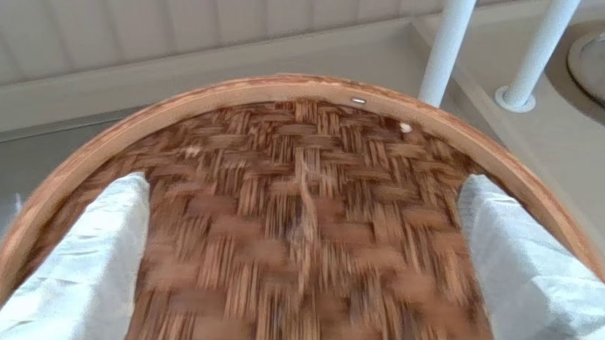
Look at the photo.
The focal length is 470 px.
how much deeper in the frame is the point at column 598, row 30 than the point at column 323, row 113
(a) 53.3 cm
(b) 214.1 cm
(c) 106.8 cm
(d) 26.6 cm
a
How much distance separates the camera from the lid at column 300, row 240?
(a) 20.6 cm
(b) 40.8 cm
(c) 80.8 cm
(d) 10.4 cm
a
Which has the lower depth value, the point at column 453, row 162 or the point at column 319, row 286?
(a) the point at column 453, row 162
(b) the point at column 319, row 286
b
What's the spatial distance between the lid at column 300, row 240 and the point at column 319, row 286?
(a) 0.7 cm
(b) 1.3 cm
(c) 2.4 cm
c
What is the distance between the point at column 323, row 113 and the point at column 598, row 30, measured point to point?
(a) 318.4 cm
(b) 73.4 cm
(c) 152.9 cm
b
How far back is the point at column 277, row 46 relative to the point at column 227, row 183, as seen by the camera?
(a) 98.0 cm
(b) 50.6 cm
b
